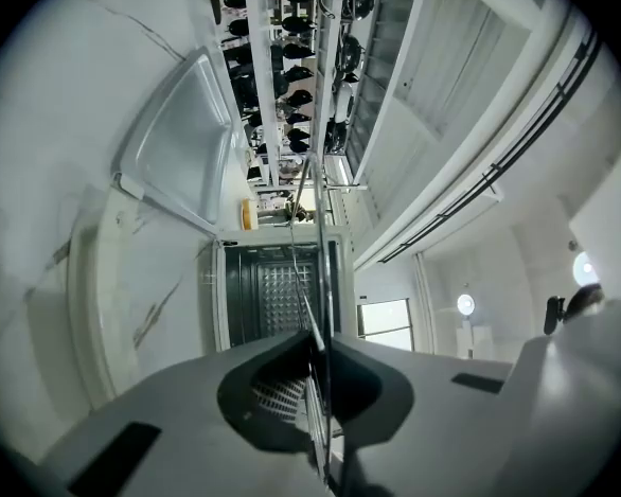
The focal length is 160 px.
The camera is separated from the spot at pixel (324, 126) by 42.1 in.
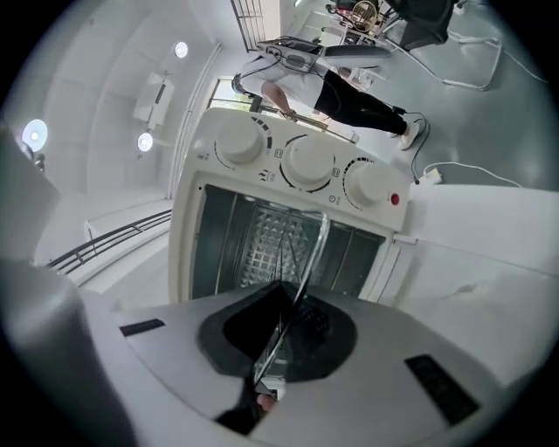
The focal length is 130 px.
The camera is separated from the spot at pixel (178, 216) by 4.5 in.
